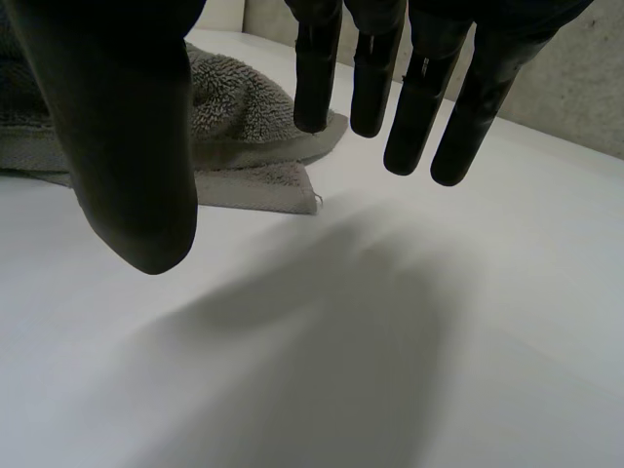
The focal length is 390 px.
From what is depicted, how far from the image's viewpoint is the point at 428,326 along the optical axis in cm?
16.7

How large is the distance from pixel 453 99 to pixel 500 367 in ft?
1.956

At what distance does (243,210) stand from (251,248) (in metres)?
0.034

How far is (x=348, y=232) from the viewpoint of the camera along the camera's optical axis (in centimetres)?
21.4

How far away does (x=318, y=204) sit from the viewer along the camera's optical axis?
233mm

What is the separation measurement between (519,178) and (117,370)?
0.364 m

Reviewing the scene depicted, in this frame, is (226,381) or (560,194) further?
(560,194)

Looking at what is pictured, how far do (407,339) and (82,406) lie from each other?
11.8 centimetres

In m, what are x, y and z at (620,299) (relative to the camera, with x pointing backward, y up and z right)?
(-0.213, -0.039, 0.175)

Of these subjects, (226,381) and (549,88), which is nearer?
(226,381)

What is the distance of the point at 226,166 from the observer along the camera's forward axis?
0.809 feet

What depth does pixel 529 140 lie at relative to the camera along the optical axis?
1.681 ft

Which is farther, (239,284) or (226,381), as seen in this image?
(239,284)

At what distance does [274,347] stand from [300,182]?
12.6 centimetres

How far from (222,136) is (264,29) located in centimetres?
74.0

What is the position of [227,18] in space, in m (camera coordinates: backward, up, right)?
(-0.843, 0.471, -0.179)

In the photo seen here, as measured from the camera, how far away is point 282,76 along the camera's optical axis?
20.93 inches

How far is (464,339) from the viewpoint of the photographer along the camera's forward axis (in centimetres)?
16.4

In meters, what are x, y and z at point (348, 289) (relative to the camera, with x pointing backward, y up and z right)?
(-0.176, -0.027, 0.018)

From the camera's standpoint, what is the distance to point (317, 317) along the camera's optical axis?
15.9cm

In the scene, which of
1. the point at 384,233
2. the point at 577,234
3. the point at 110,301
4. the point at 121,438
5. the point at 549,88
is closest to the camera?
the point at 121,438

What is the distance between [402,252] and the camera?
8.24 inches

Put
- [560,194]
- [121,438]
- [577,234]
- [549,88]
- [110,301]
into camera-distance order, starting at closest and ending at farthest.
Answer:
[121,438] < [110,301] < [577,234] < [560,194] < [549,88]
